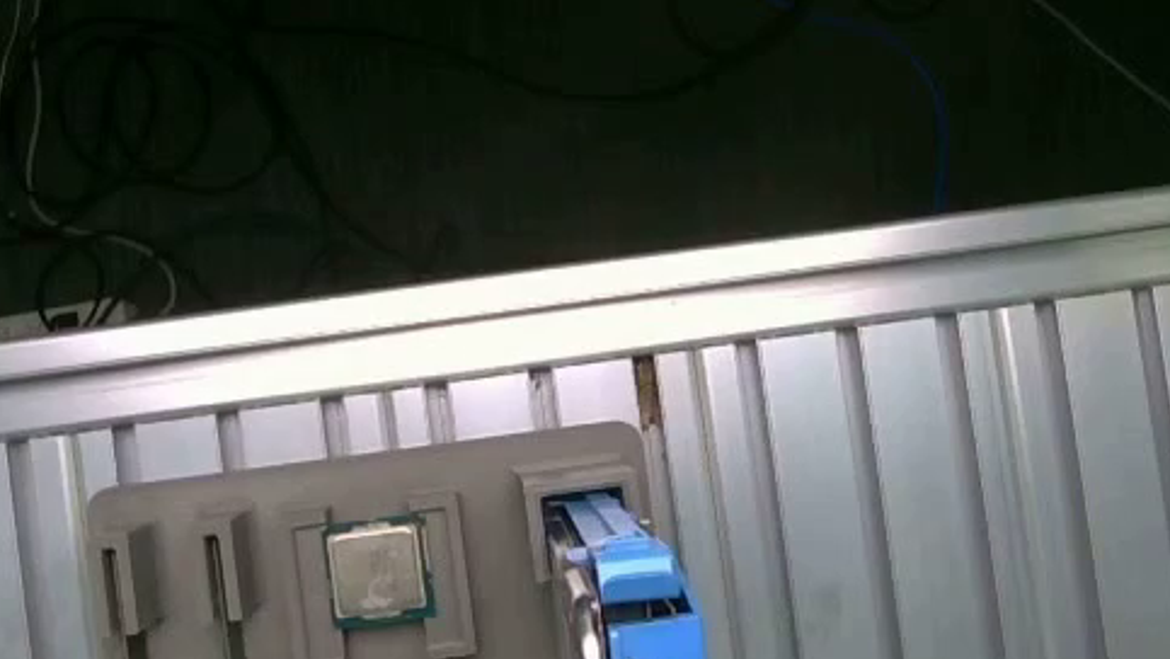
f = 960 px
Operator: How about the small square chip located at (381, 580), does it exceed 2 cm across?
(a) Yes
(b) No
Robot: (a)
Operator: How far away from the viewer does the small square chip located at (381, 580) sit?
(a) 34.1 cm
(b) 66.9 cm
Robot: (a)
